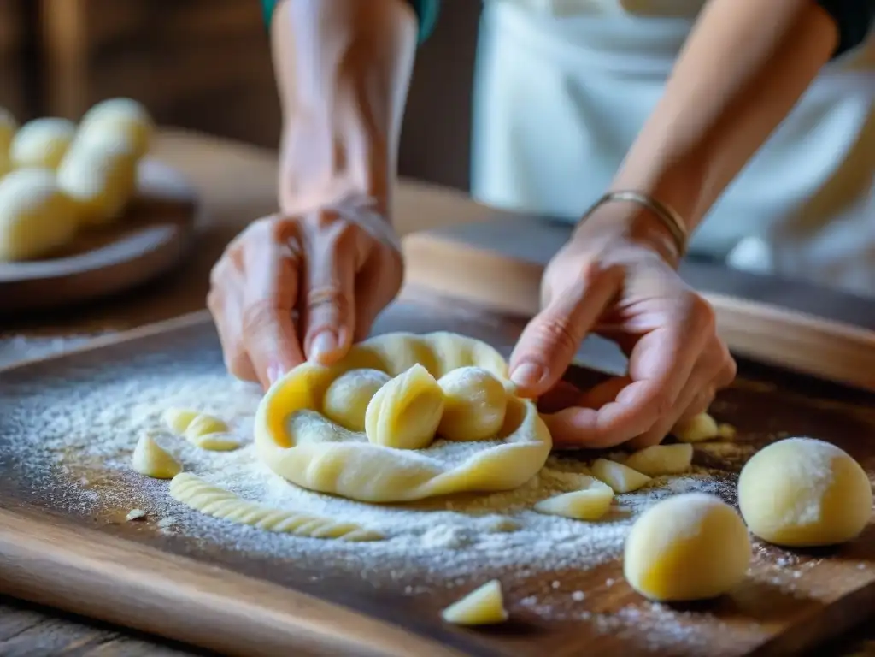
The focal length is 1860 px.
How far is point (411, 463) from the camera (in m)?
0.82
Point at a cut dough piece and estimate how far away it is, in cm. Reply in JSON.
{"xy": [379, 464], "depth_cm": 82.0}
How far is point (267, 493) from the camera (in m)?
0.84
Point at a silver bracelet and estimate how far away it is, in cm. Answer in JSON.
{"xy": [654, 210], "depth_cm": 97.1}
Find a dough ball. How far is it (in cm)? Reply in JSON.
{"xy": [687, 549], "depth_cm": 75.0}
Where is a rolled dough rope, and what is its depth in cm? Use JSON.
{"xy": [261, 512], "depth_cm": 81.0}
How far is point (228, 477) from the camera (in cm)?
86.0
